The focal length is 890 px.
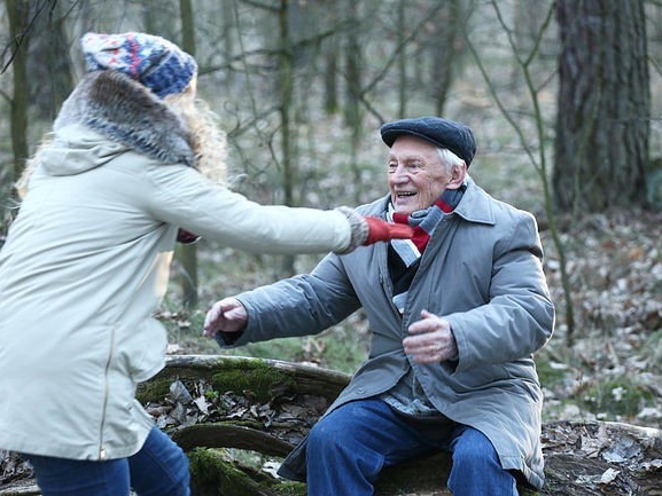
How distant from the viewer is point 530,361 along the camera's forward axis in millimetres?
3906

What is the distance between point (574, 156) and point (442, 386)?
729 cm

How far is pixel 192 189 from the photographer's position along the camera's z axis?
2.89m

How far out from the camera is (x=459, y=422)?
3.64 metres

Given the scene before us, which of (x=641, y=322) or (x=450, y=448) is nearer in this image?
(x=450, y=448)

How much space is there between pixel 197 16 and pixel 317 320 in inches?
277

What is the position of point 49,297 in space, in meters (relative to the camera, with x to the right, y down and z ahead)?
(-0.87, 0.15, 2.77)

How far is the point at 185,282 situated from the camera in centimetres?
802

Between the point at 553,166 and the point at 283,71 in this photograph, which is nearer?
the point at 283,71

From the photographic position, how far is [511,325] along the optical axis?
3.45 m

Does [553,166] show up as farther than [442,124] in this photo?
Yes

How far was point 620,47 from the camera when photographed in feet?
32.0

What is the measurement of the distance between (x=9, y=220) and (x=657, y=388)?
4.82 meters

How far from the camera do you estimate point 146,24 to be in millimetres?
8978

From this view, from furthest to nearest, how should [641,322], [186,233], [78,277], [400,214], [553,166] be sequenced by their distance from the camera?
[553,166]
[641,322]
[400,214]
[186,233]
[78,277]

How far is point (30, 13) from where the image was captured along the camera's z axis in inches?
231

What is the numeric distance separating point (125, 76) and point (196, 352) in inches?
121

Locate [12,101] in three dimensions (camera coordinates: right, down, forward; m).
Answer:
(-2.66, -1.23, 7.44)

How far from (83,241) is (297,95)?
14.0 meters

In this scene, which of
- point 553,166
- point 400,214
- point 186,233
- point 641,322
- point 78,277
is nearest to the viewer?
point 78,277

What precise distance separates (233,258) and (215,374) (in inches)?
295

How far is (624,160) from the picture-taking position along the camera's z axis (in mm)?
10068

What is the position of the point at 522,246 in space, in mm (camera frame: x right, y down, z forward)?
(798, -5, 3710)
